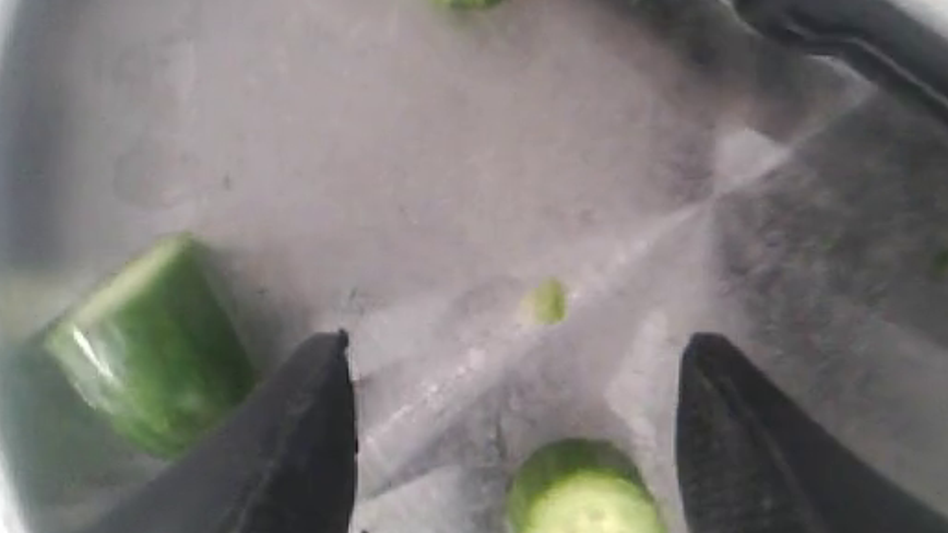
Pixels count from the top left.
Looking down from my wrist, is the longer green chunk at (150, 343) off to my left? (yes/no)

Yes

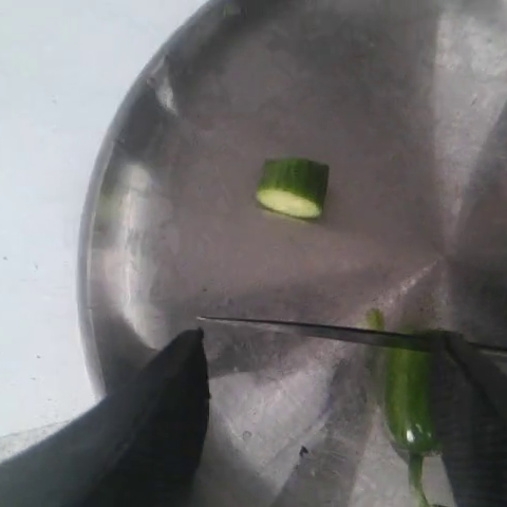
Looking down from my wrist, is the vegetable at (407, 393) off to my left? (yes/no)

No

